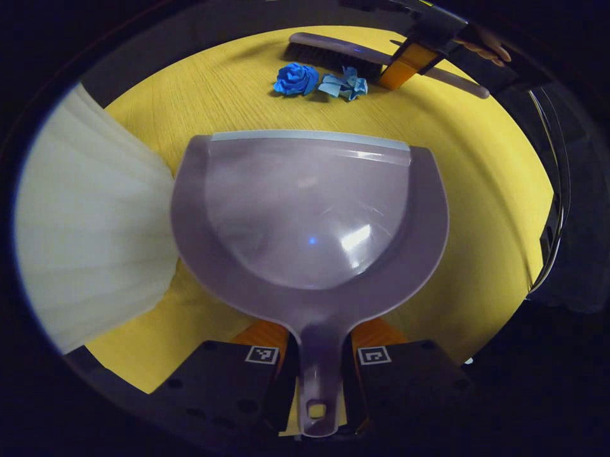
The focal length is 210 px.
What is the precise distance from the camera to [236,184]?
0.512ft

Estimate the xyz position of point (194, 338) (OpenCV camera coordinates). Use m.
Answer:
(-0.110, 0.119, 0.148)

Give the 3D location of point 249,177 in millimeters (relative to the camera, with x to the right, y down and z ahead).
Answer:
(-46, -47, 157)

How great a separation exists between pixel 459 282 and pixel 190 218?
0.864 ft

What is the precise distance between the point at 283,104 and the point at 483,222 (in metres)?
0.270

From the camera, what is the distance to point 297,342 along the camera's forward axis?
9.7 cm

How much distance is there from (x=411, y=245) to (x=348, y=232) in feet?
0.170

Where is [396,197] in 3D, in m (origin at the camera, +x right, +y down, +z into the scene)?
(0.078, -0.031, 0.161)

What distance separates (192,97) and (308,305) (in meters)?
0.284

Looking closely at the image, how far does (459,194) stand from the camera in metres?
0.172

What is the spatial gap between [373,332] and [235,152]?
0.182 m

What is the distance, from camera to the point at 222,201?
0.503ft

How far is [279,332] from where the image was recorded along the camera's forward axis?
101mm

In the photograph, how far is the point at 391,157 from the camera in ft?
0.534

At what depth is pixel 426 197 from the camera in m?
0.148

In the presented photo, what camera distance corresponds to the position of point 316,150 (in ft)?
0.526

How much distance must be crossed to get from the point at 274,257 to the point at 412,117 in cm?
22.5

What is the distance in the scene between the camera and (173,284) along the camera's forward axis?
0.496 ft
